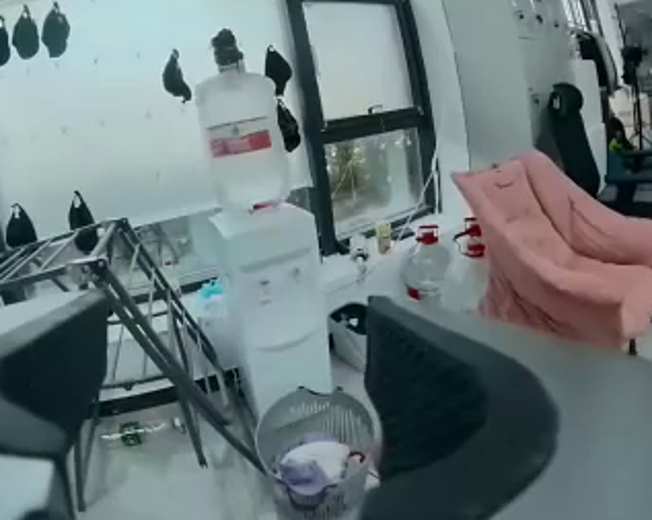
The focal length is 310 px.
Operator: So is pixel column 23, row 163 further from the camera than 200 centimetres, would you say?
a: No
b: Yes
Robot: a
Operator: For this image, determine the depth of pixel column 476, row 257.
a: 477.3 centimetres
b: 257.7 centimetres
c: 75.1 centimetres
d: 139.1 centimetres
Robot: d
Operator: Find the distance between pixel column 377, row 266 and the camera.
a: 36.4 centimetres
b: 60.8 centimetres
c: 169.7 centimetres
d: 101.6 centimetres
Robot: c
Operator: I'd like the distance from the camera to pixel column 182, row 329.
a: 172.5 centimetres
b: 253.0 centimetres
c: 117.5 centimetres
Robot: c
